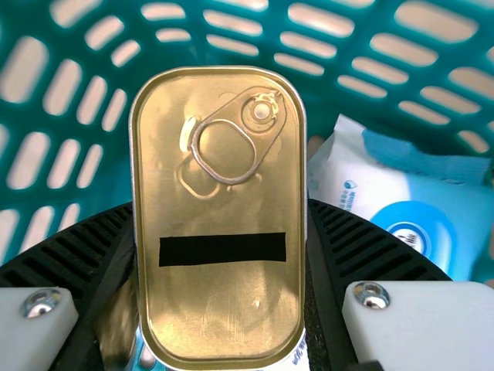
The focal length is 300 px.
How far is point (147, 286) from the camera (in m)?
0.100
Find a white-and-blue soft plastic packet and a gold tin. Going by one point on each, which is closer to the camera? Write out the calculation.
White-and-blue soft plastic packet: at (429, 200), depth ≈ 12.9 cm
Gold tin: at (218, 131), depth ≈ 10.1 cm
Comparison: 10.1 < 12.9
Answer: gold tin
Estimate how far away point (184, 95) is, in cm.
10.1
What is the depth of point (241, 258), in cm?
10.1
